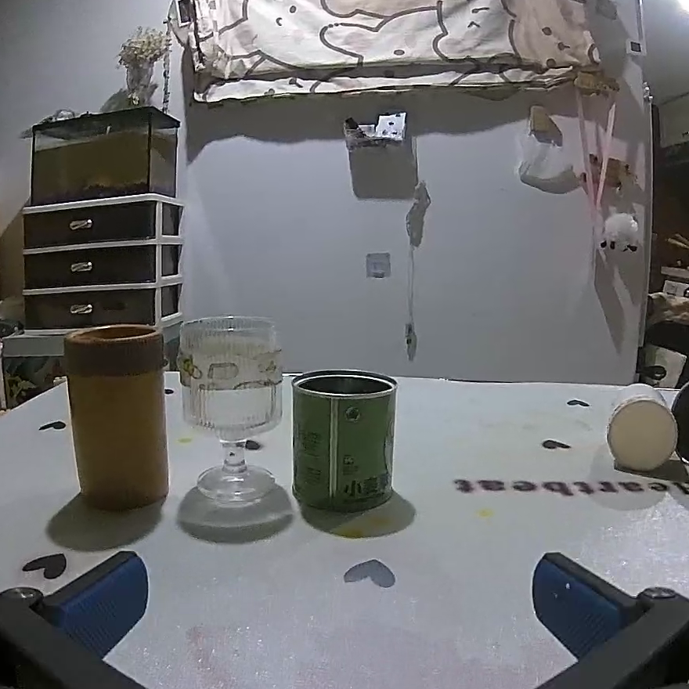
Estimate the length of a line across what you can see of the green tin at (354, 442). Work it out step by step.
Actual span ≈ 7.0 cm
Opposite edges: (292, 442), (393, 442)
Apparent span = 393 - 292 = 101 px
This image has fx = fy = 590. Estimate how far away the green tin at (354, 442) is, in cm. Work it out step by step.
Depth = focal length · actual span / apparent span = 590 · 7.0 / 101 = 40.9 cm
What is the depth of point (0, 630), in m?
0.079
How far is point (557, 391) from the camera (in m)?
0.718
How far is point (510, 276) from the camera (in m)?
1.300
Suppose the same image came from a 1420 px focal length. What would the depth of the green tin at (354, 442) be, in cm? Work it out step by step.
Depth = focal length · actual span / apparent span = 1420 · 7.0 / 101 = 98.4 cm
